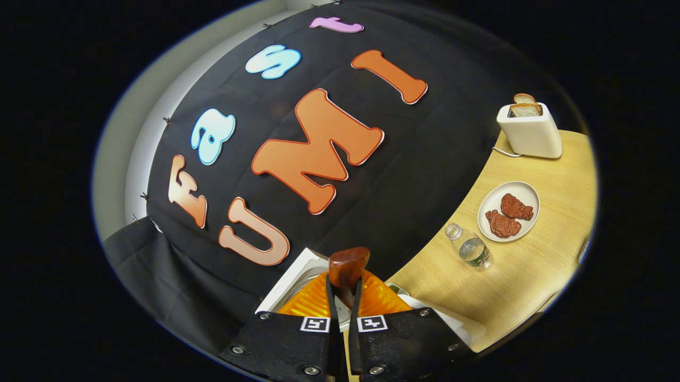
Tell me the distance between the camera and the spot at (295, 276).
Its depth is about 24.5 centimeters.

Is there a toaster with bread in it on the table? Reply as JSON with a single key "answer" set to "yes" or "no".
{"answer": "yes"}

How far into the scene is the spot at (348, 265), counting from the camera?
Its depth is about 10.4 centimeters.

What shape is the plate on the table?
Round

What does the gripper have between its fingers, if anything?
A shiny reddish-brown object

